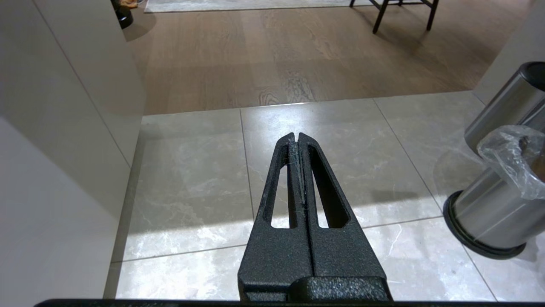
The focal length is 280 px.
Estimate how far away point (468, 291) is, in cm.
73.5
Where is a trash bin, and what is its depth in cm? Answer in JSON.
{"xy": [494, 212], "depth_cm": 72.4}
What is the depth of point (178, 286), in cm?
71.5
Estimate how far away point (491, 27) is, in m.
1.845
